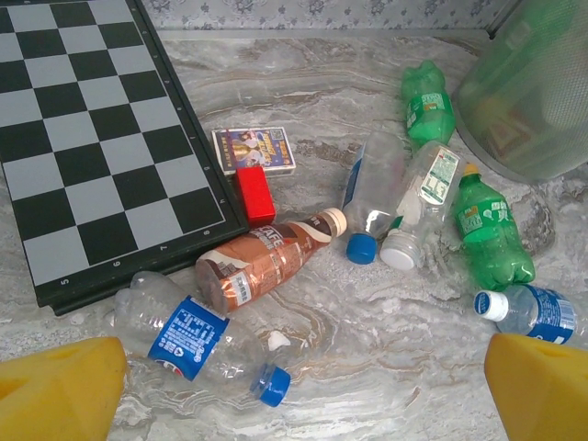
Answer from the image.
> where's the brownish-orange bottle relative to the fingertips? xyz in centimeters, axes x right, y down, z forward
(-3.3, 0.1, 22.4)
